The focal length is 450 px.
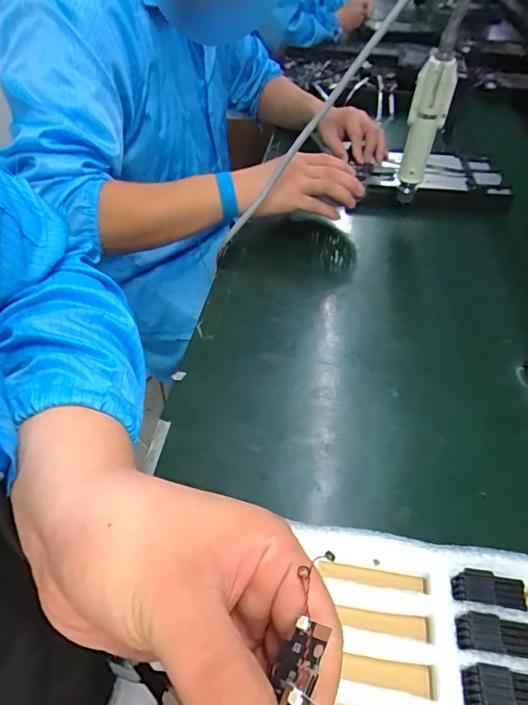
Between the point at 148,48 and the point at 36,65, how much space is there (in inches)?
5.47

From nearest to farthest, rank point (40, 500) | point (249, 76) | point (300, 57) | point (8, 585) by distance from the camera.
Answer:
point (40, 500) < point (8, 585) < point (249, 76) < point (300, 57)

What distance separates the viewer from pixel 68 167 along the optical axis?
515 mm

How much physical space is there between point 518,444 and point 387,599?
8.96 inches

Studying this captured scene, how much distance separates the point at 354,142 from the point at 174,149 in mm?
323

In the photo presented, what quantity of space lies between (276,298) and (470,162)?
512 mm

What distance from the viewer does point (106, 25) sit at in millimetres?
511

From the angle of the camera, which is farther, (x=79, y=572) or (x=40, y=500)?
(x=40, y=500)

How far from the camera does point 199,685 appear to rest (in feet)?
0.419

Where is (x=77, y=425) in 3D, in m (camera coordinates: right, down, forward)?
(-0.090, 0.035, 0.220)

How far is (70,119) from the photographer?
50.1cm

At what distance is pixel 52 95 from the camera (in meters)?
0.496

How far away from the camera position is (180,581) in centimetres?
14.9

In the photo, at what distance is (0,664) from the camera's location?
0.659 ft

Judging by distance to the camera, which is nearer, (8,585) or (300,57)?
(8,585)

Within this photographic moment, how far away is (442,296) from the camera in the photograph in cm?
57.8

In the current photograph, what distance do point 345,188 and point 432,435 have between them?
321mm

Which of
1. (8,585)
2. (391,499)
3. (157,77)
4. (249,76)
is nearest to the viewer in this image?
(8,585)

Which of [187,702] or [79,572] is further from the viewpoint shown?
[79,572]

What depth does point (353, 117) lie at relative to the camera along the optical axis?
0.767 meters

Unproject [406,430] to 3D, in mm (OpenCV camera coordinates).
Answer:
(133, 72, 423)

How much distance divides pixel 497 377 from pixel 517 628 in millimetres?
280

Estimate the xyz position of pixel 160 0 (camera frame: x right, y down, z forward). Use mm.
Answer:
(-137, -465, 600)
